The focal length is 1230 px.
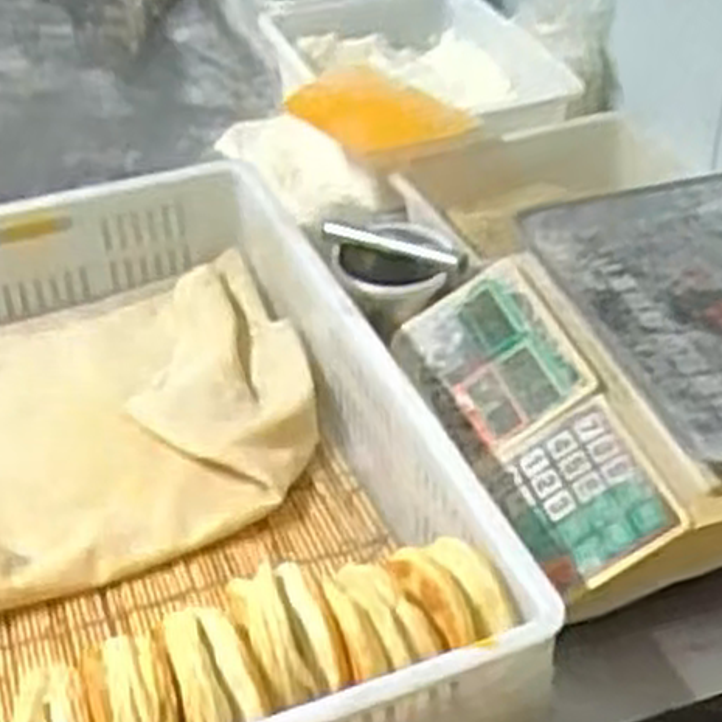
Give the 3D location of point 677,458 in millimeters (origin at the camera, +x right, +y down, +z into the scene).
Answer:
(215, 67, 827)

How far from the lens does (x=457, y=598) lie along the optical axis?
2.344 ft

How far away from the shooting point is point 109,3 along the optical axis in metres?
2.323

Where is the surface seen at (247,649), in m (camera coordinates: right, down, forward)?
(-0.063, 0.160, 0.678)

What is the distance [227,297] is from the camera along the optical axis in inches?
46.11

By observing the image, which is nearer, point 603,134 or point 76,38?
point 603,134

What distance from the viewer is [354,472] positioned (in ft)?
3.139

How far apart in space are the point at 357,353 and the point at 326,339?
1.86 inches

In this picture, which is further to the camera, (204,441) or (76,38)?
(76,38)

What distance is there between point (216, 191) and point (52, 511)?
1.203ft

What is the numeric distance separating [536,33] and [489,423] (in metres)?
0.942

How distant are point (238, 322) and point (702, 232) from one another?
16.80 inches

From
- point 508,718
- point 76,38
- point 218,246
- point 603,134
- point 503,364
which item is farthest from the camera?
point 76,38

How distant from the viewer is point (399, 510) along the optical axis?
0.878 meters

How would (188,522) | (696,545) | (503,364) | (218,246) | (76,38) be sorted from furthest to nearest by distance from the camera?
(76,38)
(218,246)
(503,364)
(188,522)
(696,545)

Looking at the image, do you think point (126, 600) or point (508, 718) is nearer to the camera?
point (508, 718)

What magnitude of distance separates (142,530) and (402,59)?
1150 mm

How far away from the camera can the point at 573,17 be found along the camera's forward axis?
1720 mm

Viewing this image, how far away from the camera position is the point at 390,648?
0.687 metres

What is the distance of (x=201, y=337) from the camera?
112.3 cm

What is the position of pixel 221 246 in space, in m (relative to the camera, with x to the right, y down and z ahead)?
(-0.132, -0.108, 1.187)

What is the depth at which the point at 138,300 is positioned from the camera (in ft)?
3.946

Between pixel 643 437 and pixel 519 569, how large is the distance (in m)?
0.185
